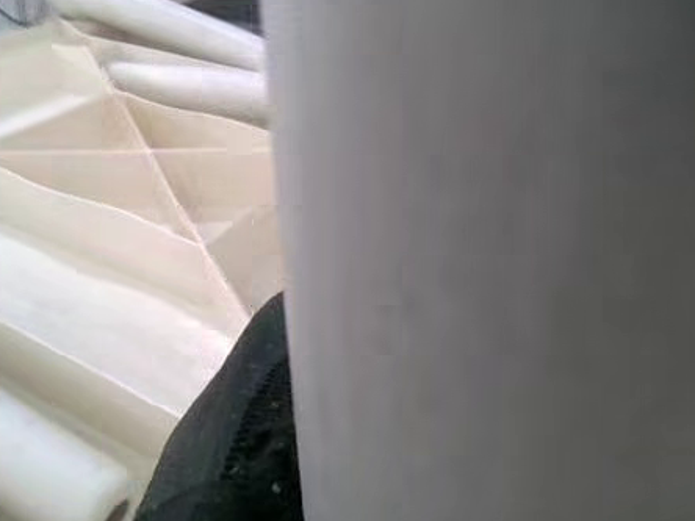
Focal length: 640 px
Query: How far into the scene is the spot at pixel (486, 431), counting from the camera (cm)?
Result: 5.3 cm.
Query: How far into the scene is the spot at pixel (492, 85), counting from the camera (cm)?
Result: 4.2 cm.
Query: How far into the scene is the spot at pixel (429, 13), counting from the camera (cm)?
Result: 4.2 cm.
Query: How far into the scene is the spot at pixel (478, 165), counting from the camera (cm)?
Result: 4.4 cm.
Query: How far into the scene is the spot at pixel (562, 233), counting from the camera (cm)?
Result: 4.4 cm.
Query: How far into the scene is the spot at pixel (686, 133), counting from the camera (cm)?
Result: 4.0 cm.
